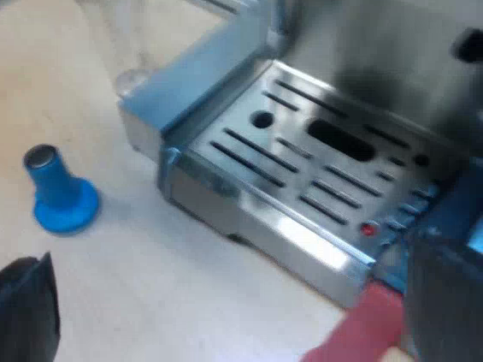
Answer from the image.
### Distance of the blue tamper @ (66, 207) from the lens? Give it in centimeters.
38.7

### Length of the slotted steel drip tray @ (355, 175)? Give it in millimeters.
162

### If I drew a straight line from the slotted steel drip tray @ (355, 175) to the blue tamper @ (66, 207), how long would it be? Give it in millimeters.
209

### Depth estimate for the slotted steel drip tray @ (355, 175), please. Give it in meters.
0.353

